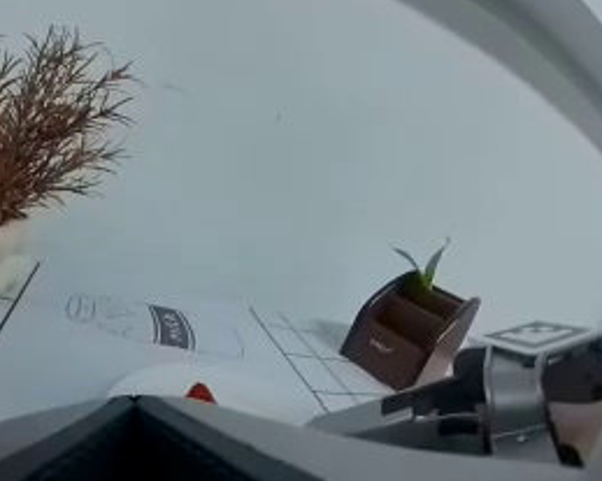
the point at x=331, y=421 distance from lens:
20.7 centimetres
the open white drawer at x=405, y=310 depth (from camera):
open white drawer not found
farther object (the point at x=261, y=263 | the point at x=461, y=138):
the point at x=461, y=138
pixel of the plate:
x=170, y=386
